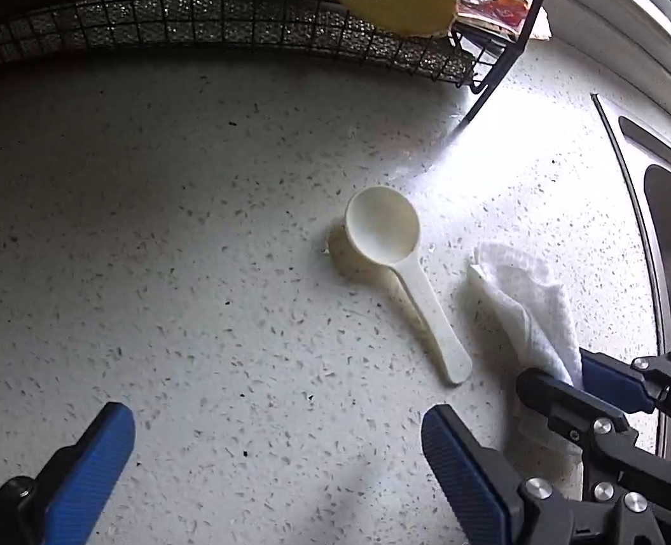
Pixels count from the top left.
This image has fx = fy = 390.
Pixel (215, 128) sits 153 mm from the camera.
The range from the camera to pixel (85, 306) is 121 mm.
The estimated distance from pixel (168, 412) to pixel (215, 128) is 117 mm.
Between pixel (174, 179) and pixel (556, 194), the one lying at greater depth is pixel (556, 194).
